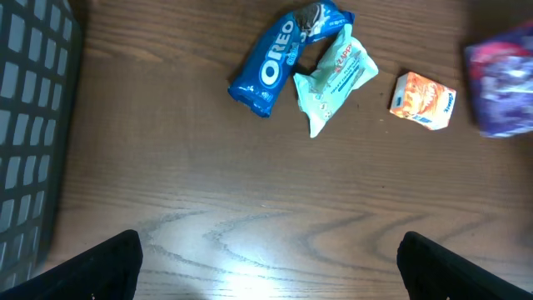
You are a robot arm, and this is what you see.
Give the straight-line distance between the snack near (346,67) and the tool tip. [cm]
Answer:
~26.9 cm
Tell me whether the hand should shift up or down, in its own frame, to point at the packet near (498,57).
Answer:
Up
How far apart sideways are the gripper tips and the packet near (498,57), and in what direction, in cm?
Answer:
Right 29.9 cm
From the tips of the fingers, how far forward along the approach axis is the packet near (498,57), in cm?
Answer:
~29.7 cm
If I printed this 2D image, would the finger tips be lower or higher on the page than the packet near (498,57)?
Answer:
Lower
